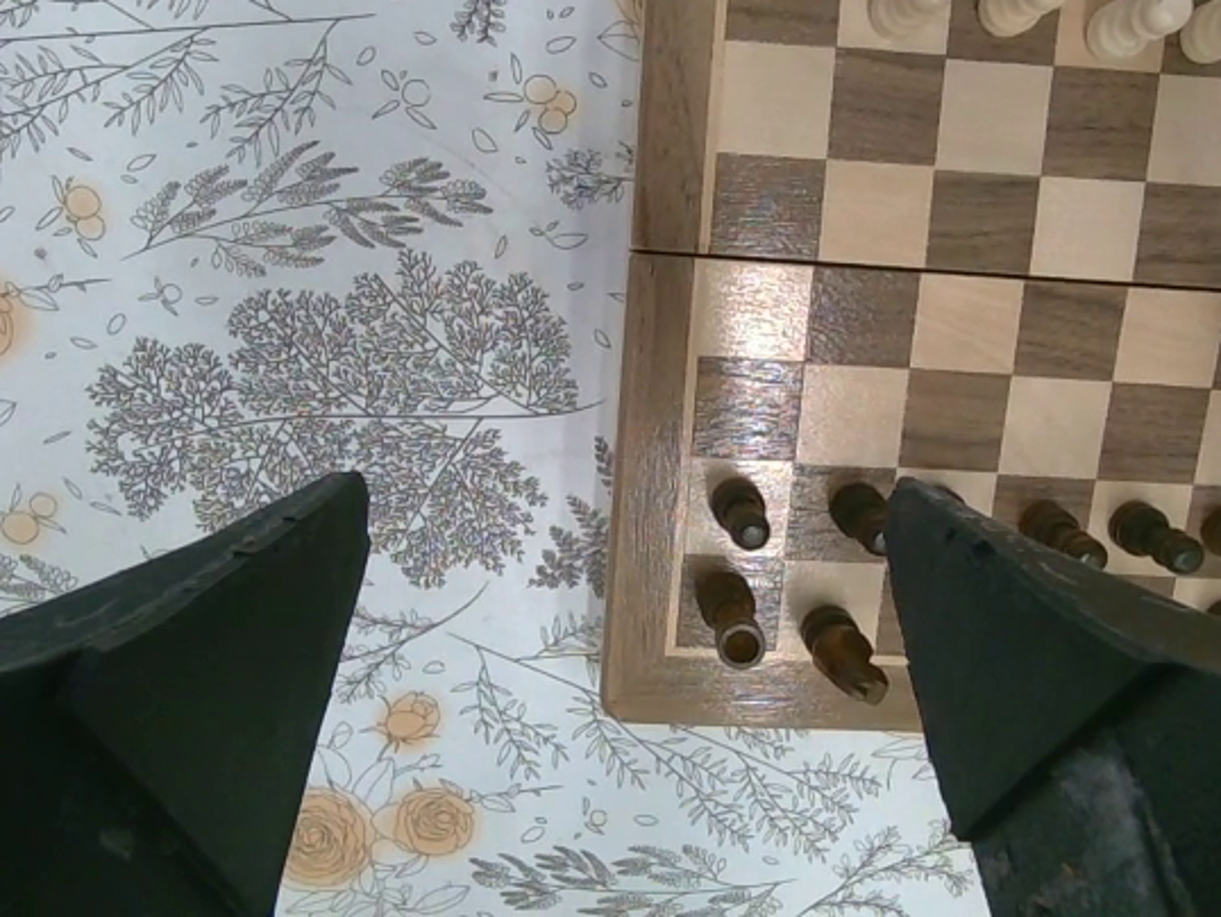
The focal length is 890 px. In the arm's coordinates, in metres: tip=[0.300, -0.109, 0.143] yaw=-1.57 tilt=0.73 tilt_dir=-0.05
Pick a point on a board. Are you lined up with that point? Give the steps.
Board: pixel (1015, 271)
Going straight down, the gripper lands at: (606, 383)
Error right in the image ≈ 0.116 m
Error up in the image ≈ 0.037 m
Image right, in the arm's axes = (cos(yaw), sin(yaw)) = (cos(-1.57), sin(-1.57)) = (0.001, -1.000)
Image up, in the arm's axes = (-sin(yaw), cos(yaw)) = (1.000, 0.001)
Move = error right × image right + error up × image up = 0.116 × (0.001, -1.000) + 0.037 × (1.000, 0.001) = (0.037, -0.116) m
Goal = tip + move = (0.300, -0.109) + (0.037, -0.116) = (0.337, -0.225) m
Distance to move = √(0.037² + (-0.116)²) = 0.122 m
Lined up (within 0.02 m)? 0.122 ≥ 0.02, so no
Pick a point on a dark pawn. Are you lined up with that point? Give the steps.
Dark pawn: pixel (1140, 529)
Going straight down, the gripper lands at: (606, 383)
Error right in the image ≈ 0.156 m
Error up in the image ≈ -0.038 m
Image right, in the arm's axes = (cos(yaw), sin(yaw)) = (cos(-1.57), sin(-1.57)) = (0.001, -1.000)
Image up, in the arm's axes = (-sin(yaw), cos(yaw)) = (1.000, 0.001)
Move = error right × image right + error up × image up = 0.156 × (0.001, -1.000) + (-0.038) × (1.000, 0.001) = (-0.038, -0.156) m
Goal = tip + move = (0.300, -0.109) + (-0.038, -0.156) = (0.262, -0.265) m
Distance to move = √((-0.038)² + (-0.156)²) = 0.161 m
Lined up (within 0.02 m)? 0.161 ≥ 0.02, so no
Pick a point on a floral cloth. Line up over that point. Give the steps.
Floral cloth: pixel (268, 101)
Going straight down, the gripper lands at: (606, 383)
Error right in the image ≈ -0.101 m
Error up in the image ≈ 0.085 m
Image right, in the arm's axes = (cos(yaw), sin(yaw)) = (cos(-1.57), sin(-1.57)) = (0.001, -1.000)
Image up, in the arm's axes = (-sin(yaw), cos(yaw)) = (1.000, 0.001)
Move = error right × image right + error up × image up = -0.101 × (0.001, -1.000) + 0.085 × (1.000, 0.001) = (0.085, 0.101) m
Goal = tip + move = (0.300, -0.109) + (0.085, 0.101) = (0.385, -0.008) m
Distance to move = √(0.085² + 0.101²) = 0.132 m
Lined up before the move (within 0.02 m)? 0.132 ≥ 0.02, so no
